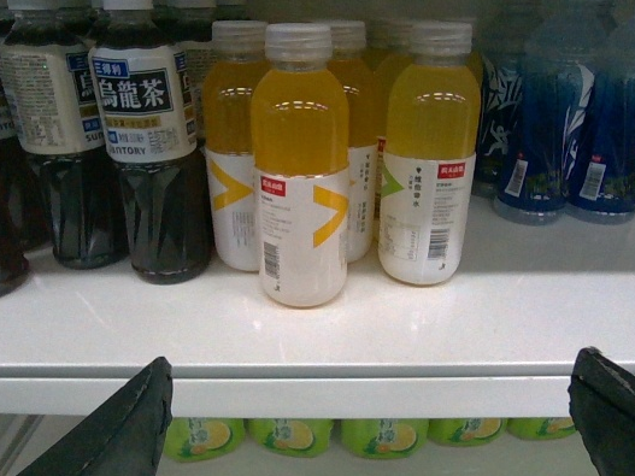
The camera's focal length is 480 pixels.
Operator: So how far is the yellow juice bottles at [300, 165] from pixel [160, 272]? I need it in millimeters. Tell me briefly.
Robot: Roughly 150 mm in a straight line.
Operator: what depth is pixel [294, 111] at
I need it in millimeters. Tell me briefly.
Robot: 289 mm, roughly.
Operator: distance camera the yellow juice bottles at [300, 165]
I need it in millimeters. Tell me briefly.
Robot: It's about 295 mm away.
Operator: Would you say pixel [160, 272] lies more than 900 mm from where the camera is?
Robot: no
Operator: Tell me the distance from the camera to pixel [16, 381]. I need it in millimeters. Tell me briefly.
Robot: 298 mm or so.
